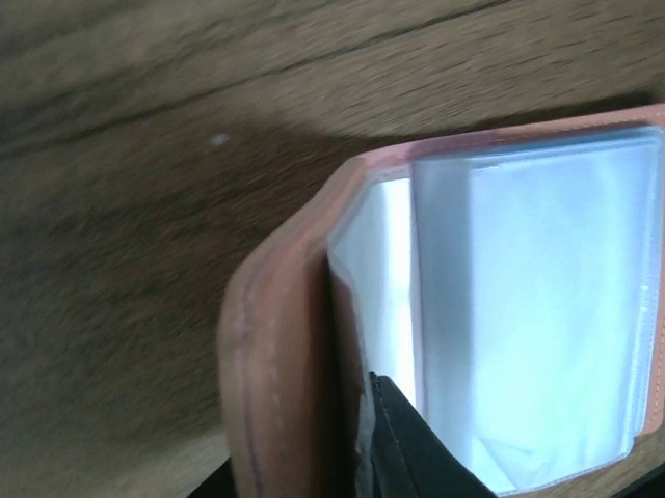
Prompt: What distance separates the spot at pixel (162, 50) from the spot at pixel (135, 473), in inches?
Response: Approximately 3.8 in.

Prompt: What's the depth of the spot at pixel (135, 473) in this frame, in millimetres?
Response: Approximately 98 mm.

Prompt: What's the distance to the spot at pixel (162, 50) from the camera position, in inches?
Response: Approximately 3.1 in.

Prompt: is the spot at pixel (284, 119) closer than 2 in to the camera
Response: Nope.

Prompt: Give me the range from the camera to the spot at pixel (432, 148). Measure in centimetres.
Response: Approximately 9.7 cm.

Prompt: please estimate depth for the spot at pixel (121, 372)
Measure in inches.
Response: Approximately 3.6 in.

